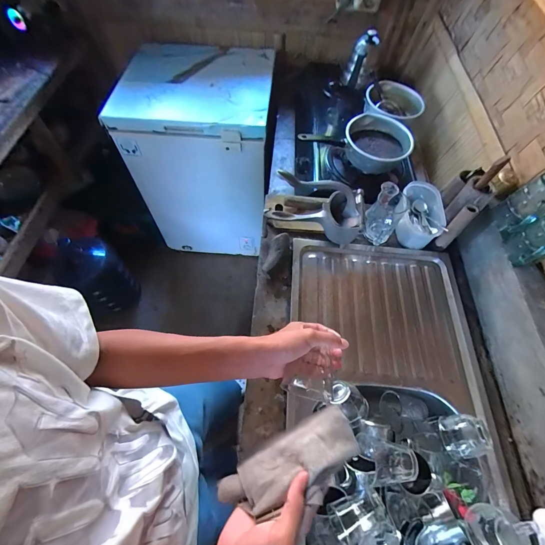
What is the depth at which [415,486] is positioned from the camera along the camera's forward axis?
0.53 m

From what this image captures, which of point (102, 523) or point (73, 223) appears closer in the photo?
point (102, 523)

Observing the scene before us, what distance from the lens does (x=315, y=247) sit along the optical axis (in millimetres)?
743

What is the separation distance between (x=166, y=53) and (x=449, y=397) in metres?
1.58

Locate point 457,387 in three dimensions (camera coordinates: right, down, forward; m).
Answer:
(0.380, 0.237, 0.602)

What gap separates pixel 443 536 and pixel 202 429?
459 mm

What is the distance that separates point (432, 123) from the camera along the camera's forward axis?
103.0 centimetres

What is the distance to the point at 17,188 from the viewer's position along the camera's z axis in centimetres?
123.7

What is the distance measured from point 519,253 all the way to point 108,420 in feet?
2.50

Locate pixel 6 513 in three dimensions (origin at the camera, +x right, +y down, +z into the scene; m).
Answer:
(-0.162, 0.146, 0.178)

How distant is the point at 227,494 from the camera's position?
0.35 m

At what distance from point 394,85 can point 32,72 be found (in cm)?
135.7

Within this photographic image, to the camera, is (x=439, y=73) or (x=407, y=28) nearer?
(x=439, y=73)

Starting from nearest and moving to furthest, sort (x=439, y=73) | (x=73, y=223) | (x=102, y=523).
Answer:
(x=102, y=523) < (x=439, y=73) < (x=73, y=223)

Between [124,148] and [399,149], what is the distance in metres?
1.01

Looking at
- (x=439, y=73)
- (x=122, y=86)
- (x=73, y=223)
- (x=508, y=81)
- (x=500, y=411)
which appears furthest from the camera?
(x=73, y=223)

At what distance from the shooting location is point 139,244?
1.82 metres

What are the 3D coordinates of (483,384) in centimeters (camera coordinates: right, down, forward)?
(44.4, 23.6, 61.5)

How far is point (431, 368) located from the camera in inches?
24.33

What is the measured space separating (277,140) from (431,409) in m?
0.99

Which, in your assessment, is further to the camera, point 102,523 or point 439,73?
point 439,73

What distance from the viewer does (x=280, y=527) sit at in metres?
0.29

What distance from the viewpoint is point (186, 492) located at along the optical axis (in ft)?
1.43
